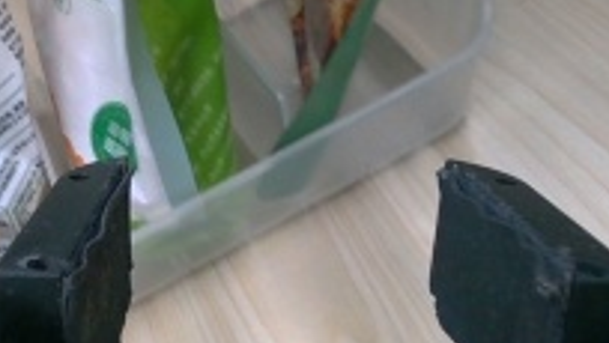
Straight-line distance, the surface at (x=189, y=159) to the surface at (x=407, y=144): 90 mm.
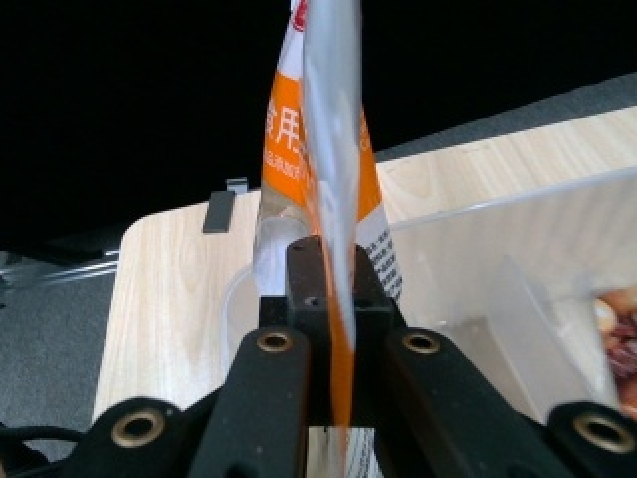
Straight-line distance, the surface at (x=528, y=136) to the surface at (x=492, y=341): 189 mm.
